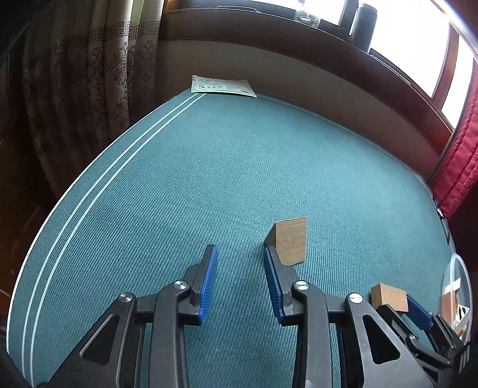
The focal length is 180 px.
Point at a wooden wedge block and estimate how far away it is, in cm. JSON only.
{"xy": [291, 242], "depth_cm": 13.7}
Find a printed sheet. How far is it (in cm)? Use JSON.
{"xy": [223, 87], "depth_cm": 36.4}
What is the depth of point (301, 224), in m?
0.141
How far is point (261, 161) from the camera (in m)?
0.222
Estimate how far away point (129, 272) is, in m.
0.111
